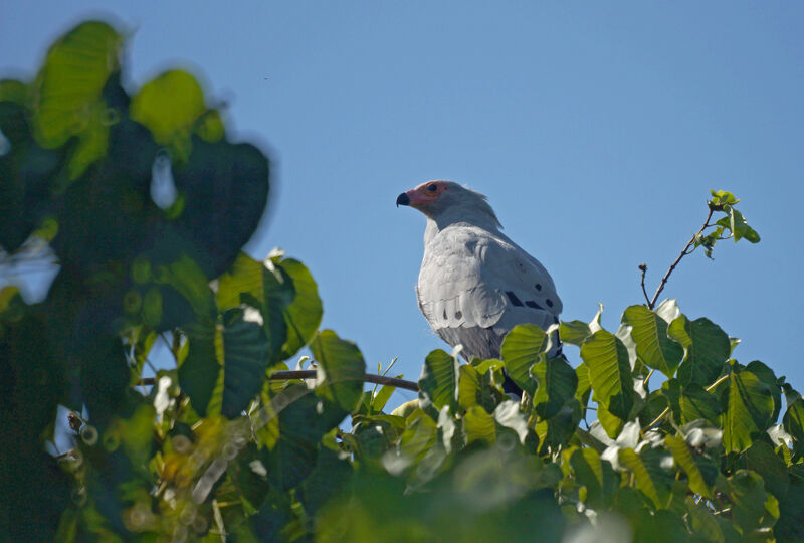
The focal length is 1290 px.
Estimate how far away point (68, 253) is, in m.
1.112
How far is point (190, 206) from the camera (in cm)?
112.2
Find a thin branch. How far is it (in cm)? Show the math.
Pixel: (312, 376)
Edges: (141, 378), (418, 386)
Size in pixels = sqrt((418 - 141)**2 + (386 - 378)**2) = 277 px
Actual size ~ 32.5 cm
Distance from the camera = focal length * actual size / size in pixels = 1290 * 32.5 / 277 = 151.4 cm
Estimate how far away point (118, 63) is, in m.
1.114
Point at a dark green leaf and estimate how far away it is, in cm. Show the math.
Pixel: (77, 92)
Edges: (71, 178), (91, 21)
Size in pixels = sqrt((91 - 71)**2 + (178 - 21)**2) = 158 px
Actual size ~ 13.6 cm
Distance from the camera = focal length * actual size / size in pixels = 1290 * 13.6 / 158 = 111.0 cm
